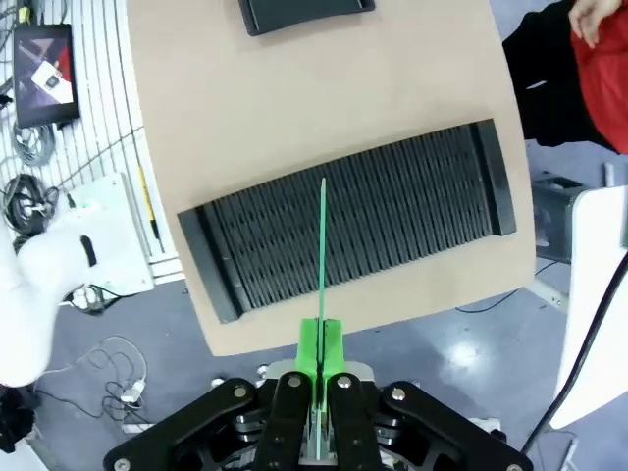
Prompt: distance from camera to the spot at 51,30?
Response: I'd say 19.7 in.

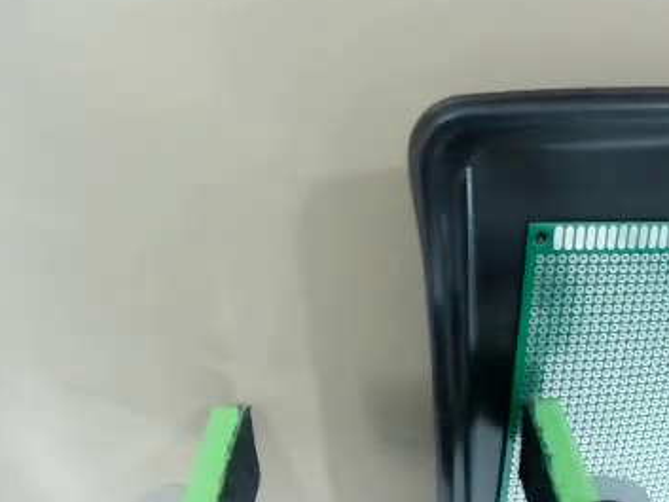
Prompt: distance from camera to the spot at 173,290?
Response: I'd say 6.0 in.

